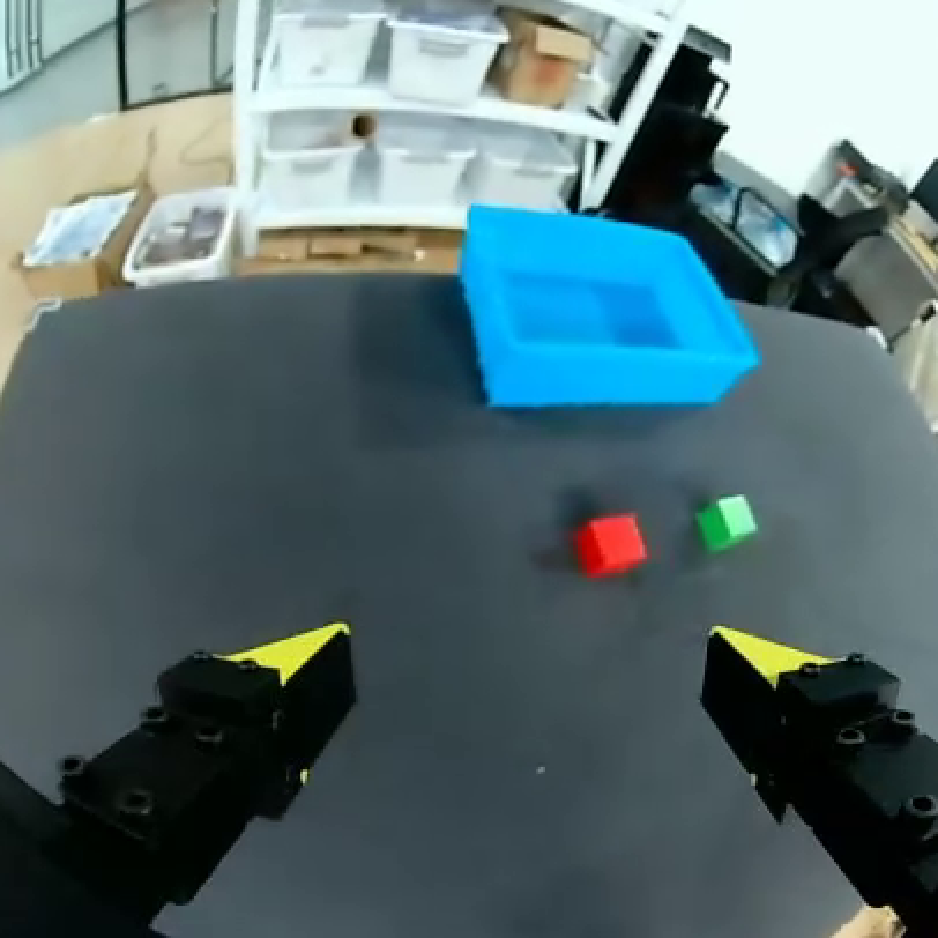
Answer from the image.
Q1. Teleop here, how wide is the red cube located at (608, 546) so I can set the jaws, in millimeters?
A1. The red cube located at (608, 546): about 41 mm.

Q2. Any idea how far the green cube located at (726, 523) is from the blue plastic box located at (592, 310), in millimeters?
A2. They're about 232 mm apart.

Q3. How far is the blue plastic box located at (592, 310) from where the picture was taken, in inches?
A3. Around 17.5 in.

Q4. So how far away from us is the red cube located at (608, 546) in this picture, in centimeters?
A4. It's roughly 29.3 cm from the lens.

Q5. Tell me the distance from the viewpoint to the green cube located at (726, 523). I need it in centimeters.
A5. 33.2 cm.

